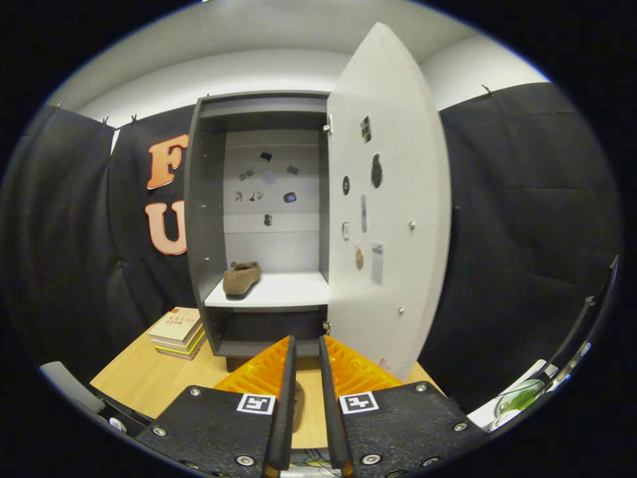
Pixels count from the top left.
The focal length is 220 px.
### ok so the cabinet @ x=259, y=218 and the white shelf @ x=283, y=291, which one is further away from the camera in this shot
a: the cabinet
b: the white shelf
a: the cabinet

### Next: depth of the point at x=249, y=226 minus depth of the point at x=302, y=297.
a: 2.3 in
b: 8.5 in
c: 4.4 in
b: 8.5 in

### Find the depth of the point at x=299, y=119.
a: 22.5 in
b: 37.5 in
a: 22.5 in

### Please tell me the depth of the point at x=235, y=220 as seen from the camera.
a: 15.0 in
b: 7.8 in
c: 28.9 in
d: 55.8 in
c: 28.9 in

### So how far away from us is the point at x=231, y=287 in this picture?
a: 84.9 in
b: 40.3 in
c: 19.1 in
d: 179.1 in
c: 19.1 in

